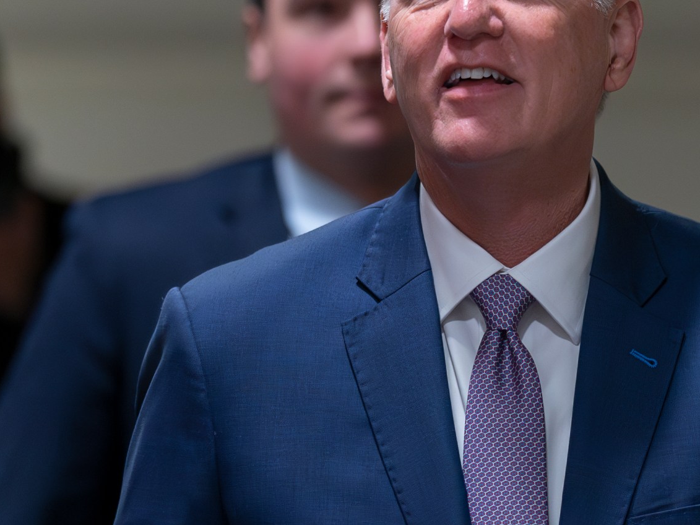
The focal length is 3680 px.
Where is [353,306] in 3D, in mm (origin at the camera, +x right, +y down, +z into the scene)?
(4, 49, 4047)

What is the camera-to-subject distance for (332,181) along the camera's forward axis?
6.10 meters

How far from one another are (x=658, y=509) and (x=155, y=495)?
0.52m

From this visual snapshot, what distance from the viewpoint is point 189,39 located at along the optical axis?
13.0 meters

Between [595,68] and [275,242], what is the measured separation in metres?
1.48

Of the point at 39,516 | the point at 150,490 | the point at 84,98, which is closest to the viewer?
the point at 150,490

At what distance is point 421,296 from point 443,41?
286mm

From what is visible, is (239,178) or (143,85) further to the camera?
(143,85)

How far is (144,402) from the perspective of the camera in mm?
3947

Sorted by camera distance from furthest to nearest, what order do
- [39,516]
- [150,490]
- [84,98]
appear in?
1. [84,98]
2. [39,516]
3. [150,490]

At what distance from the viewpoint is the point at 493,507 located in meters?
3.84

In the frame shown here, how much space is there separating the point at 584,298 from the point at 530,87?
278mm

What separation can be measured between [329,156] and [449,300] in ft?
6.38

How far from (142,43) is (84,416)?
7380mm

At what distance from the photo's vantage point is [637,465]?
383 centimetres

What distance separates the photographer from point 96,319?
572cm

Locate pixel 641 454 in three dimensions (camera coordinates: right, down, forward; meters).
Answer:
(0.30, 0.20, 3.84)

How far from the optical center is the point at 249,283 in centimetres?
408

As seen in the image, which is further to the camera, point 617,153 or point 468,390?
point 617,153

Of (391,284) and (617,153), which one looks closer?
(391,284)

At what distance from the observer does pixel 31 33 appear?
12.9 metres

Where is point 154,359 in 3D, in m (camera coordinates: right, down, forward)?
(-0.21, 0.11, 4.04)

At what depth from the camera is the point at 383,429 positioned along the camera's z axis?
12.7 ft
